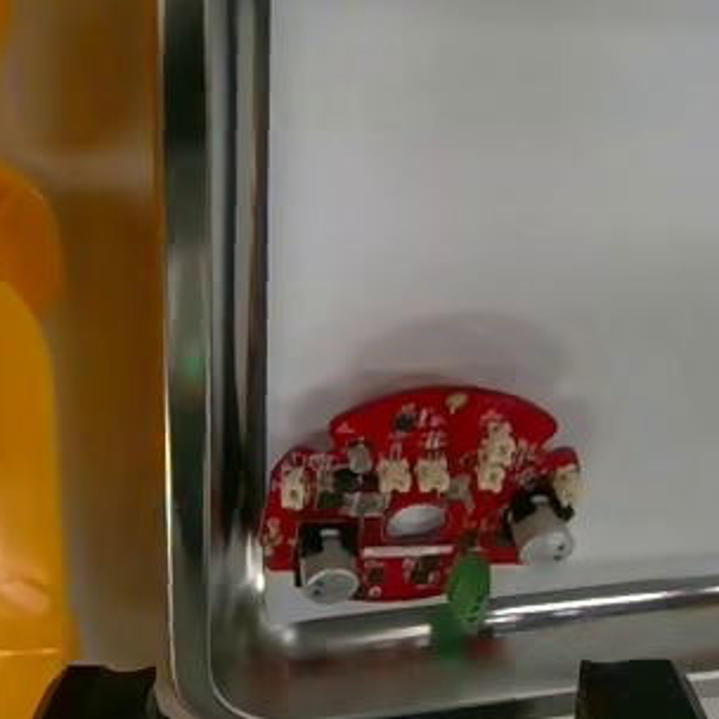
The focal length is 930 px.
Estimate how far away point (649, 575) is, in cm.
31.6
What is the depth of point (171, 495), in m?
0.23
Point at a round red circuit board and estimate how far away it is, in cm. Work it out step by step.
Pixel: (391, 500)
Edges: (268, 493), (578, 493)
Size in pixels = 578 - 268 = 310 px
Real size ~ 8.9 cm
Depth = focal length * real size / size in pixels = 930 * 8.9 / 310 = 26.7 cm
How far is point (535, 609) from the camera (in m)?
0.31
